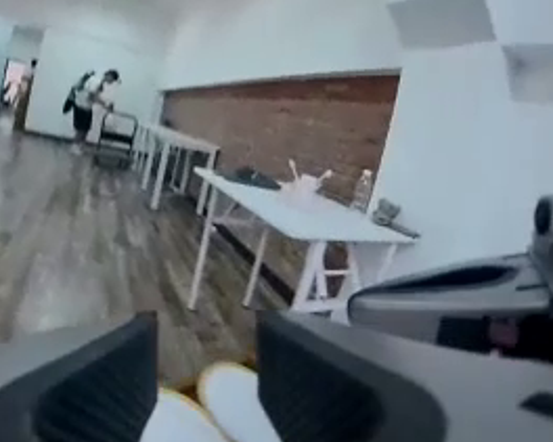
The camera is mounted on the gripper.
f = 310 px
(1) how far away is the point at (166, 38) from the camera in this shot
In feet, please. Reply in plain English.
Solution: The camera is separated from the point at (166, 38) by 15.7 ft.
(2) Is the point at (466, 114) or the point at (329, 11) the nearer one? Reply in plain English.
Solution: Of the point at (329, 11) and the point at (466, 114), the one nearer the lens is the point at (466, 114).
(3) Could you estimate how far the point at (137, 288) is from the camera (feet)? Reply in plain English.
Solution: The point at (137, 288) appears at a camera distance of 5.4 ft.
